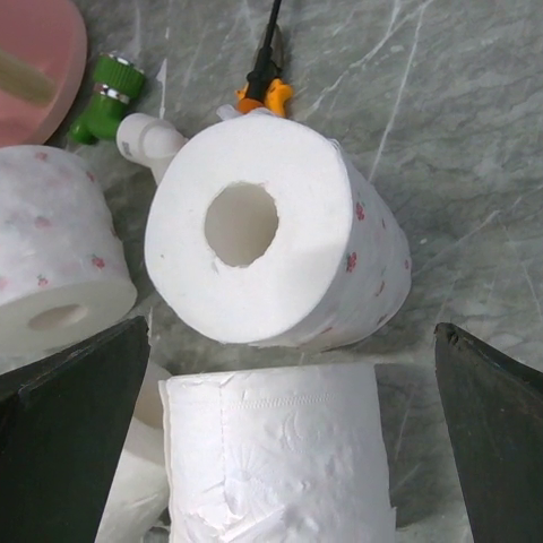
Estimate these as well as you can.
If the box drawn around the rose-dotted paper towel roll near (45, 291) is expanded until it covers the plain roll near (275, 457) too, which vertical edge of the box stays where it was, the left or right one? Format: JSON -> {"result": "left"}
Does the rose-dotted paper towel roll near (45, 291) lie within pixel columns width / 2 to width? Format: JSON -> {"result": "no"}
